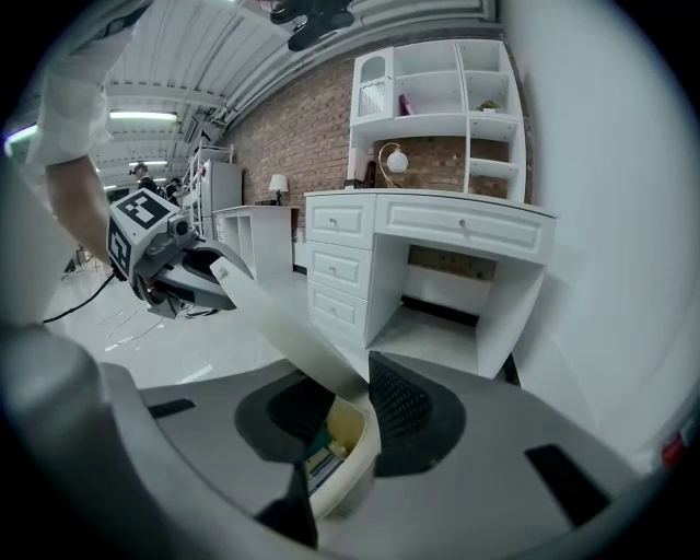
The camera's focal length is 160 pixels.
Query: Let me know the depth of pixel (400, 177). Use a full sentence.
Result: The camera is separated from pixel (400, 177) by 3.6 feet.
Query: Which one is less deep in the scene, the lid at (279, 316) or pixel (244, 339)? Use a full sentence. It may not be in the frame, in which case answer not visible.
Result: Out of the lid at (279, 316) and pixel (244, 339), closest to the camera is the lid at (279, 316).
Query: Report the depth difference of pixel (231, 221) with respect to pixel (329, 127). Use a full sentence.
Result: The camera's distance to pixel (231, 221) is greater than its distance to pixel (329, 127) by 1.7 feet.
